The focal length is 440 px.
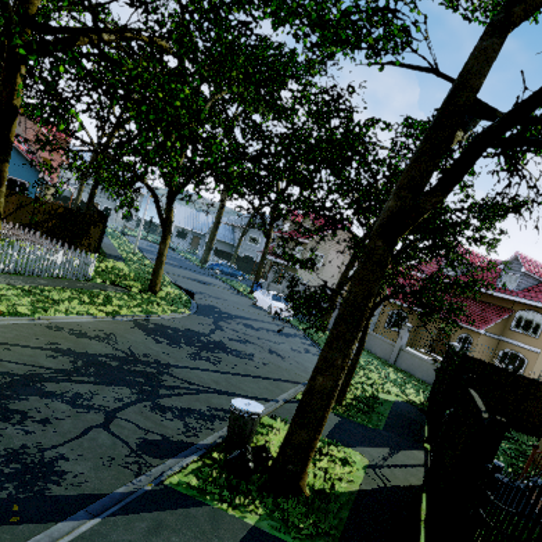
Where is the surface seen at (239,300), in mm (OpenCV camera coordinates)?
(-2293, 2307, 32545)

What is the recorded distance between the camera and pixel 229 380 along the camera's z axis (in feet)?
41.7

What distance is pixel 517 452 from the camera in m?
13.8

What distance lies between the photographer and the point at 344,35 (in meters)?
9.35

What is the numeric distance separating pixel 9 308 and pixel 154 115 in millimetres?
7317

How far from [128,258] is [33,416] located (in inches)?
1107

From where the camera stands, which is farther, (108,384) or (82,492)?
(108,384)

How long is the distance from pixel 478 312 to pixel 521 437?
18.1 meters

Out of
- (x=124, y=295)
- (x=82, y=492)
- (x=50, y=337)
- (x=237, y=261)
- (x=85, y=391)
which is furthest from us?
(x=237, y=261)

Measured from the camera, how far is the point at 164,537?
5241mm

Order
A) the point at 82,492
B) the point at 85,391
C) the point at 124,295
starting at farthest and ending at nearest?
the point at 124,295
the point at 85,391
the point at 82,492

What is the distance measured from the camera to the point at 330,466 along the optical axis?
28.6 feet

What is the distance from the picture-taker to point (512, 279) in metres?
31.9

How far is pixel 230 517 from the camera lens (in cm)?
599

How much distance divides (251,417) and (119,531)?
3.30m

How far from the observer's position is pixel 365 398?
15341mm

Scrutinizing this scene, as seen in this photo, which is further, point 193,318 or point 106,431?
point 193,318

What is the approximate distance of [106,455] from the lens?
6.81 meters

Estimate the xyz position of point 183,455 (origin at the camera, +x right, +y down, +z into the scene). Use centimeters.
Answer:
(-156, 331, 759)

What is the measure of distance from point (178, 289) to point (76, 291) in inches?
417

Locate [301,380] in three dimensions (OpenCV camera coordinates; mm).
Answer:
(1099, 3968, 15423)

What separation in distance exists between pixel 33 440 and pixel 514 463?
12.6m

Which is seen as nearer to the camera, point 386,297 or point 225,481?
point 225,481
